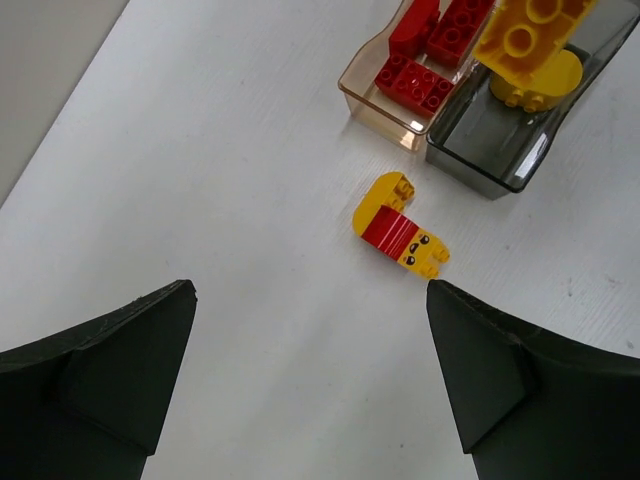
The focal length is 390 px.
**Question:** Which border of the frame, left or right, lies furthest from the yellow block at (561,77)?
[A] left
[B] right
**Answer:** [A] left

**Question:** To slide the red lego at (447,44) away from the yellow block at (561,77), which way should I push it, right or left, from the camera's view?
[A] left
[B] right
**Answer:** [A] left

